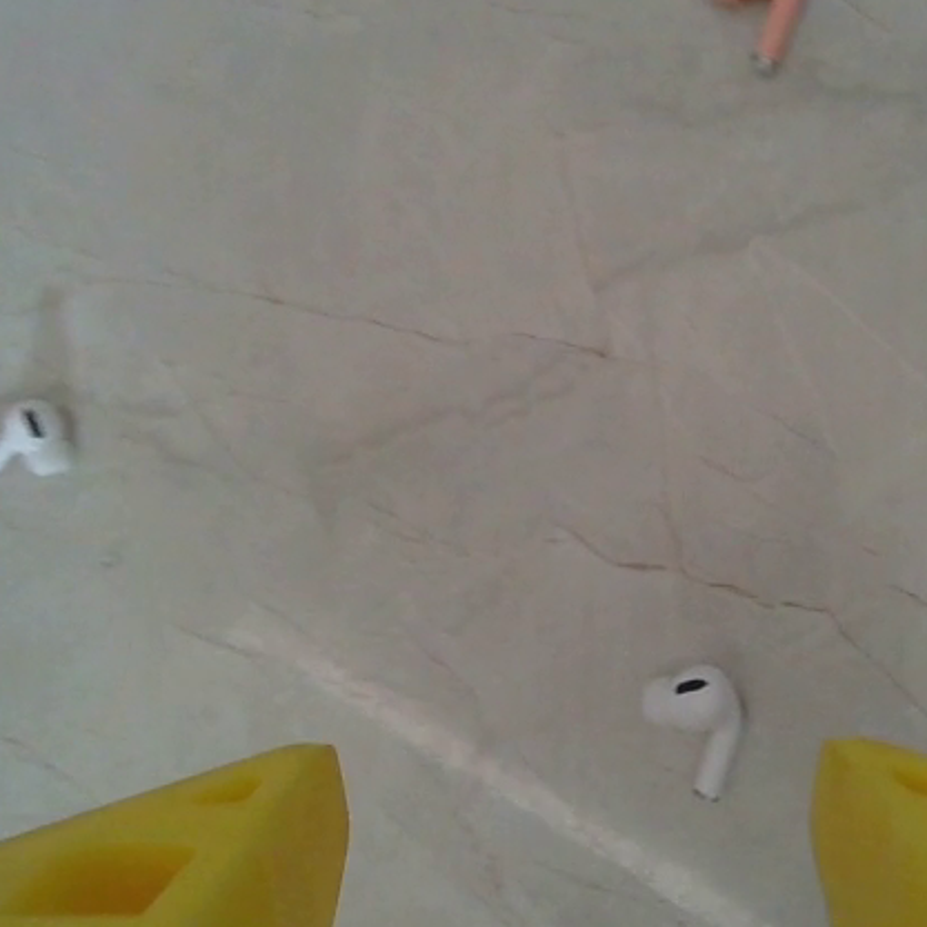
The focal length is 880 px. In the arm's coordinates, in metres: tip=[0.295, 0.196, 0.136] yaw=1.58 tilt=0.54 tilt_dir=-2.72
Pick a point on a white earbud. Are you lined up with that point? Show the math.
White earbud: at (696, 701)
Where the gripper would land: (691, 619)
Gap right in the picture ≈ 0.001 m
Gap up in the picture ≈ -0.020 m
Picture right, in the arm's axes = (cos(yaw), sin(yaw)) = (cos(1.58), sin(1.58)) = (-0.009, 1.000)
Picture up, in the arm's axes = (-sin(yaw), cos(yaw)) = (-1.000, -0.009)
Move = gap right × picture right + gap up × picture up = 0.001 × (-0.009, 1.000) + (-0.020) × (-1.000, -0.009) = (0.020, 0.001) m
New position = tip + move = (0.295, 0.196) + (0.020, 0.001) = (0.315, 0.197) m
Length of the move = √(0.020² + 0.001²) = 0.02002 m
Lined up (within 0.02 m)? 0.02002 ≥ 0.02, so no
